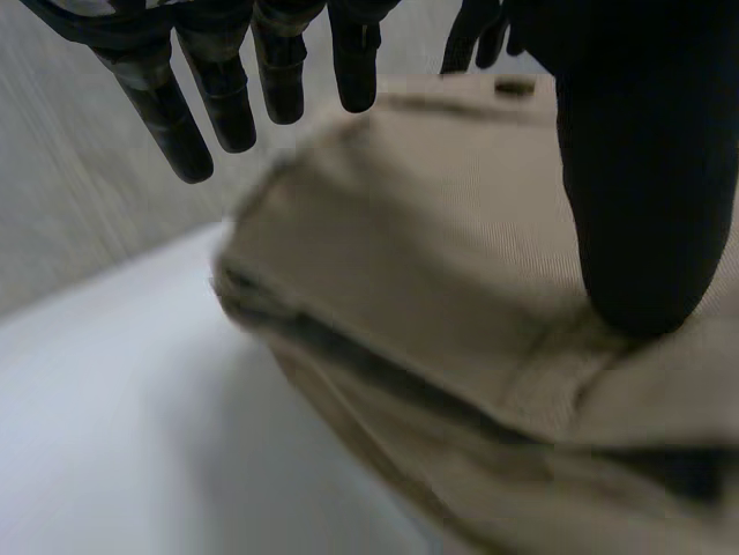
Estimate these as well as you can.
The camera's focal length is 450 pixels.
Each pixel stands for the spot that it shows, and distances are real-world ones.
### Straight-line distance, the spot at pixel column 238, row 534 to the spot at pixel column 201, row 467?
That's roughly 5.8 cm.

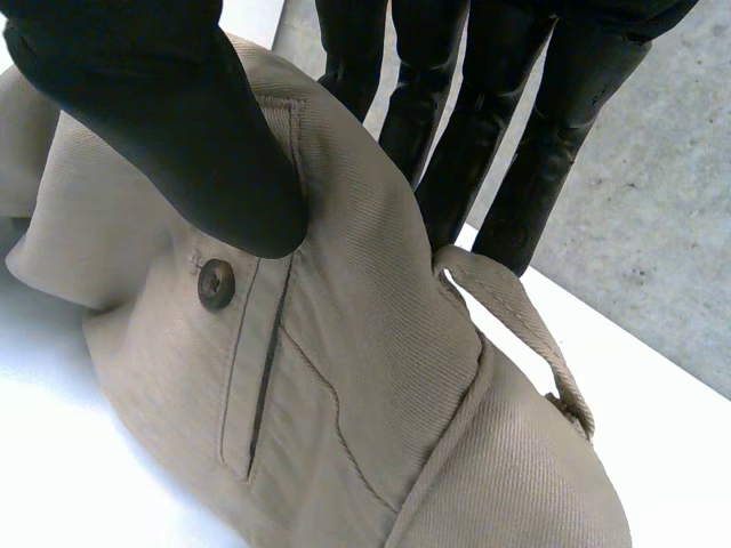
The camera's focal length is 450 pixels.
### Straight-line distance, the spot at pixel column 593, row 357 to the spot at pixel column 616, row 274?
That's roughly 14.9 cm.

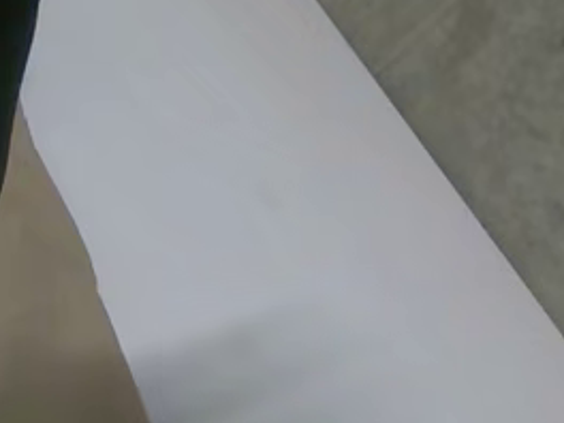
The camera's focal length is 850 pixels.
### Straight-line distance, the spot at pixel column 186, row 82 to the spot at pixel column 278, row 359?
That's roughly 19.5 cm.

